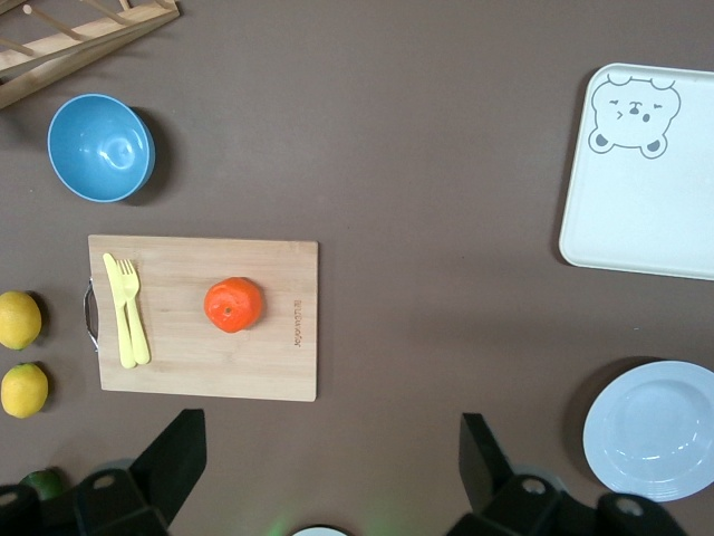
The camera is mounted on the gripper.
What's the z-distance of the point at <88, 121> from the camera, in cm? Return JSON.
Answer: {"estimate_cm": 56}
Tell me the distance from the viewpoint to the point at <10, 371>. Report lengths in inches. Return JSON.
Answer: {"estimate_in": 25}
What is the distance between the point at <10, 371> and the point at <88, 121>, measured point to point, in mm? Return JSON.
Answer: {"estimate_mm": 387}
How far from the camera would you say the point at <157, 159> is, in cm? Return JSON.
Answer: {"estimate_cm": 60}
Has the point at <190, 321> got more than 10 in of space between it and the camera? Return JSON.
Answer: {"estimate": true}
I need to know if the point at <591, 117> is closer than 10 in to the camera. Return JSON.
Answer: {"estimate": false}
